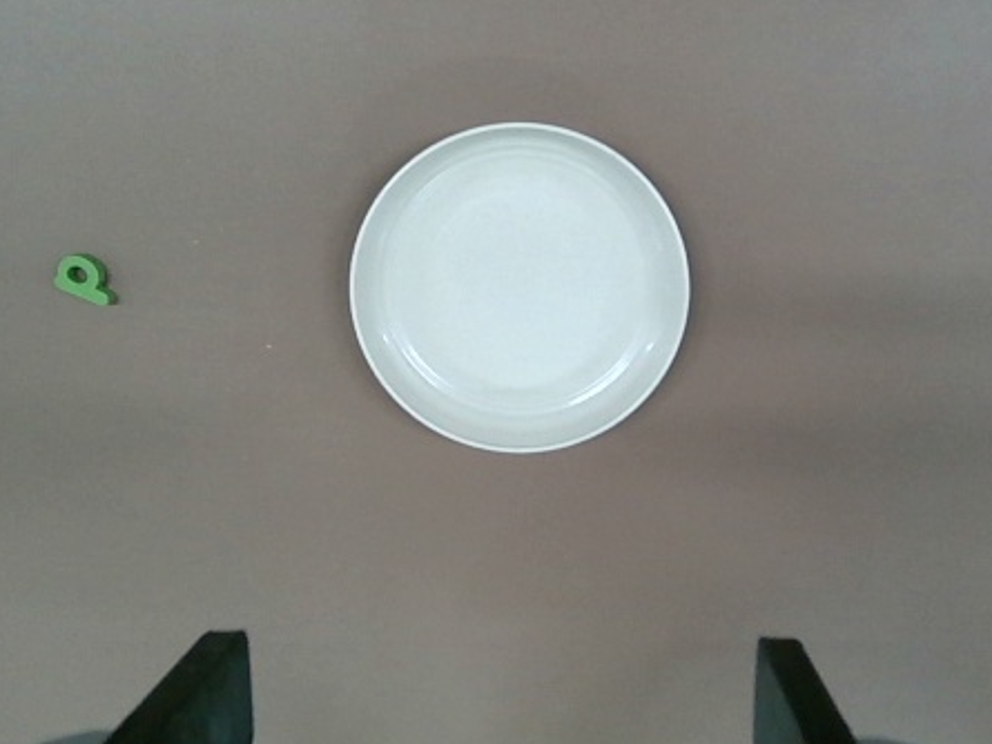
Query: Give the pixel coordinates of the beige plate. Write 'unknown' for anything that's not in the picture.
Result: (x=520, y=288)
